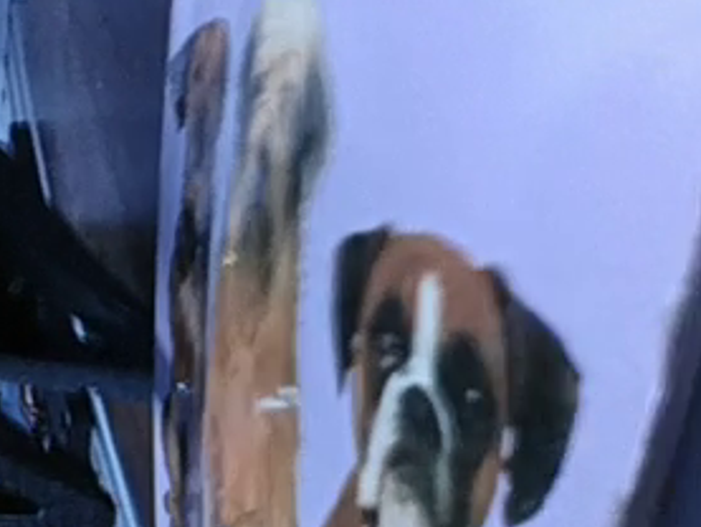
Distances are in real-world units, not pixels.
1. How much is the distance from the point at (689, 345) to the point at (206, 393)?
0.110 m
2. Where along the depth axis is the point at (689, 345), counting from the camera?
0.051 m
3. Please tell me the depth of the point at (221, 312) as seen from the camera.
0.138 m
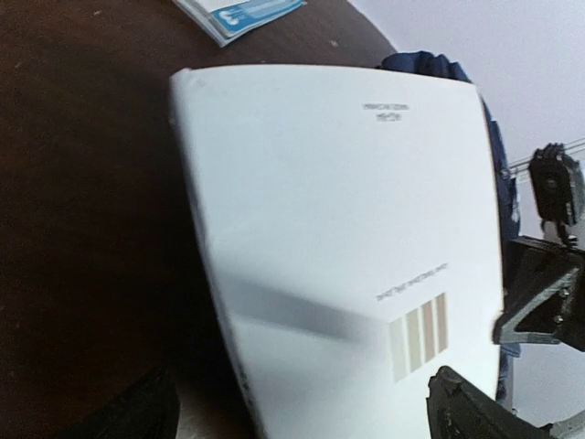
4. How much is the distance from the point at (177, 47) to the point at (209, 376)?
0.194 m
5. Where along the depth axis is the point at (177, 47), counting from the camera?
0.164 m
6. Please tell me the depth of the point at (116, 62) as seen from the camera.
0.133 m
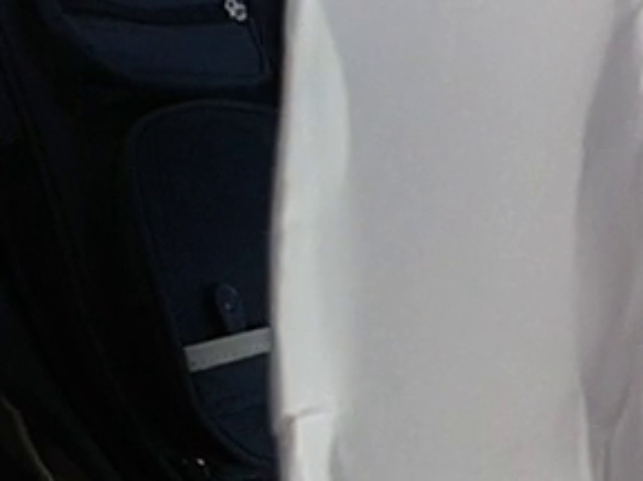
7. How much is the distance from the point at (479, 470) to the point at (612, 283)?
0.020 m
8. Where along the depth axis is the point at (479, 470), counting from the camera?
0.060 m
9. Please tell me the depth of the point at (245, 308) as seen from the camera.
0.282 m
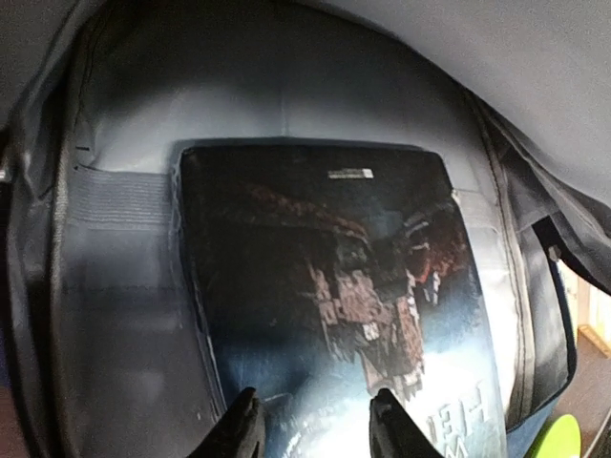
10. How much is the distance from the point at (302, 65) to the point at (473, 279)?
0.155 m
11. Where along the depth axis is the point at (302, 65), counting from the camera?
0.166 m
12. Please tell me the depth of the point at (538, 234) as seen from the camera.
0.216 m
